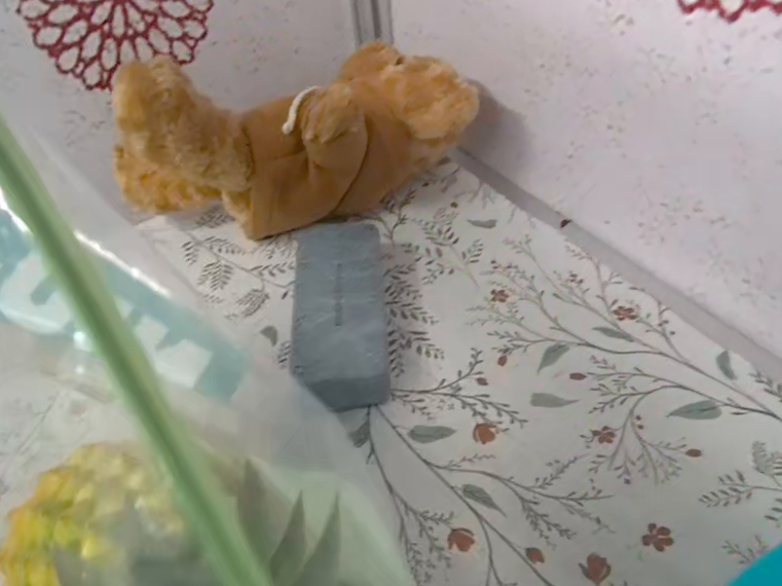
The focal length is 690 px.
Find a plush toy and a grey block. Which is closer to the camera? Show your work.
Plush toy: at (290, 138), depth ≈ 54.5 cm
Grey block: at (338, 316), depth ≈ 48.7 cm
Compare the depths: 48.7 < 54.5
Closer to the camera: grey block
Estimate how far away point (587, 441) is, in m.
0.437
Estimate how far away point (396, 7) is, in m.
0.724
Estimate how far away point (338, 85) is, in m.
0.508
